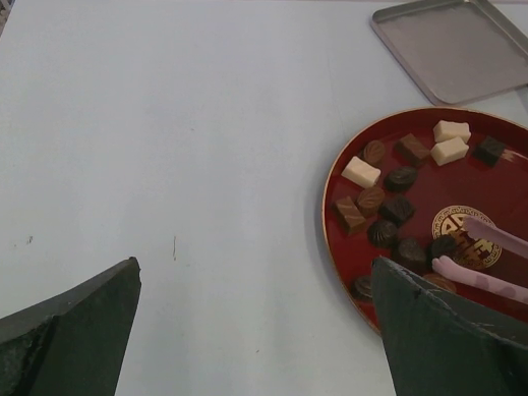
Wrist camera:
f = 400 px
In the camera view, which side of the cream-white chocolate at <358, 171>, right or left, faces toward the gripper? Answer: Left.
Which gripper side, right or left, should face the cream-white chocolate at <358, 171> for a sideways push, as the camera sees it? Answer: Right.
